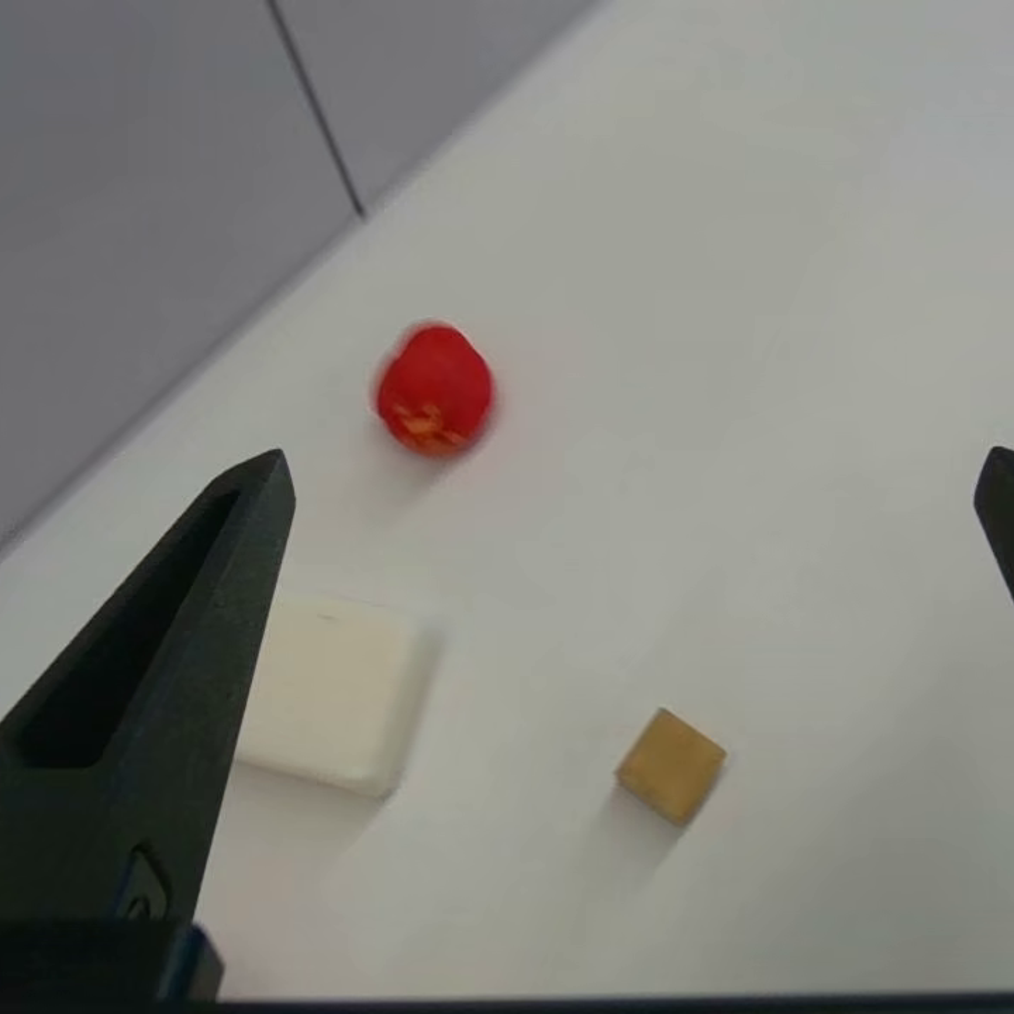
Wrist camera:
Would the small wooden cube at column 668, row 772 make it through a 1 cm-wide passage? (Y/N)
N.
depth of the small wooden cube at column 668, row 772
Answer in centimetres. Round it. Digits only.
30
